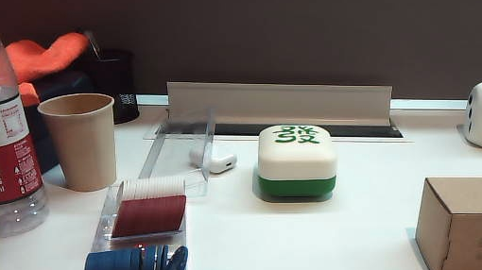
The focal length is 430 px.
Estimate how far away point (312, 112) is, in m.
0.717
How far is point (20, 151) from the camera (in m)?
0.384
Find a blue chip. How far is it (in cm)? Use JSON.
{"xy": [177, 263], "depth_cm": 32.0}
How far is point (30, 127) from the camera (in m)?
0.458
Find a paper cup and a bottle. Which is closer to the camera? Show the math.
Paper cup: at (78, 119), depth: about 44.1 cm
Bottle: at (20, 209), depth: about 39.8 cm
Comparison: 39.8 < 44.1
Closer to the camera: bottle
